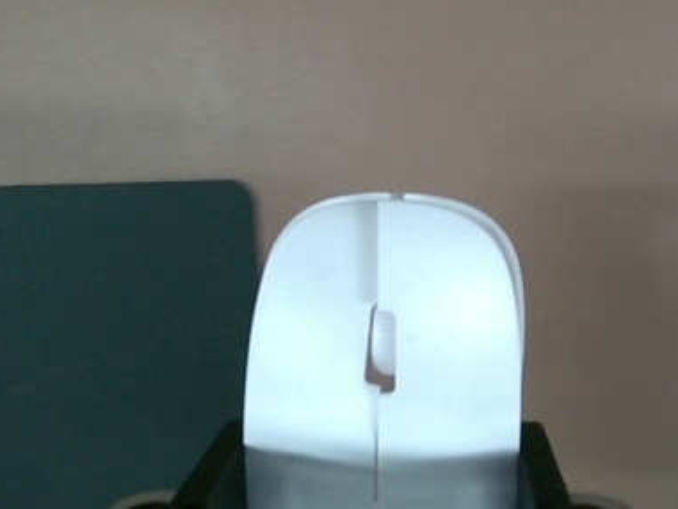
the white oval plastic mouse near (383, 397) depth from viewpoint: 5.3 inches
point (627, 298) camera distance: 10.3 inches
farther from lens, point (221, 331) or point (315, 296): point (221, 331)
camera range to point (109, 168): 11.9 inches
